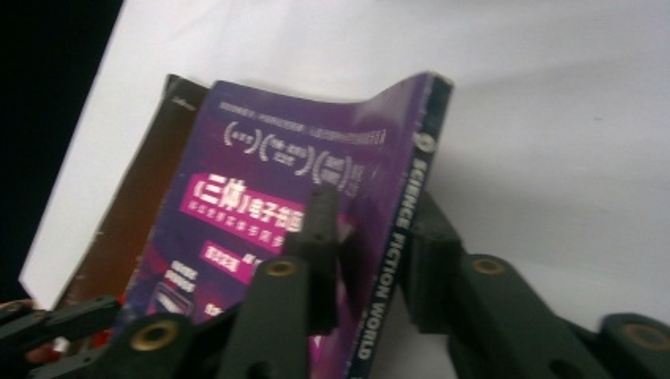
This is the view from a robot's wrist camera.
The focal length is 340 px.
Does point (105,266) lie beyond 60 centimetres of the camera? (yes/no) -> No.
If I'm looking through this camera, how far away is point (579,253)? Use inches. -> 3.6 inches.
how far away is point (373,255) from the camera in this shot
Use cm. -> 7.6 centimetres.
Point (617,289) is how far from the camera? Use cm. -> 8.5 centimetres.
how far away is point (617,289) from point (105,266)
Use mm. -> 302 millimetres.
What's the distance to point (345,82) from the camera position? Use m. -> 0.163 metres.
